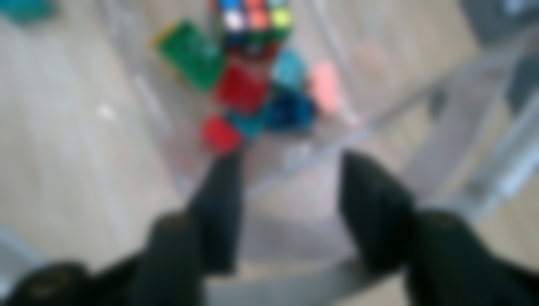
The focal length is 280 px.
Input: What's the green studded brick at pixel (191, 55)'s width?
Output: Around 3.3 cm.
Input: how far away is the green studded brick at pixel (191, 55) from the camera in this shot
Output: Around 21.1 cm.
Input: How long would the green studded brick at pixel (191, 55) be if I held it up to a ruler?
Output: Around 4.9 cm.
